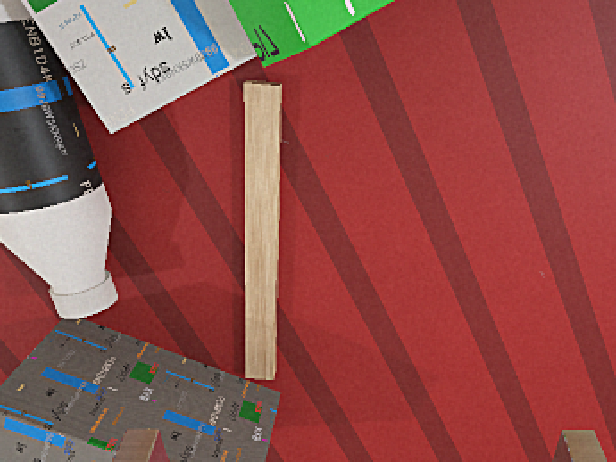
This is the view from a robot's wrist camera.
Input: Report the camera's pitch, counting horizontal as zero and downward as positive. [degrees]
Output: 67
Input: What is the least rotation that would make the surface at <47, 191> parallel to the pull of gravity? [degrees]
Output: 57
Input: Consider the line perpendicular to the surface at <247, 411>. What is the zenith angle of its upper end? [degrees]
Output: 90
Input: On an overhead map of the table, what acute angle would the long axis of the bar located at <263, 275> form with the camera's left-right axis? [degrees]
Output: 87
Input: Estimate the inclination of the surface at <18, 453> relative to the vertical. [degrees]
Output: 90
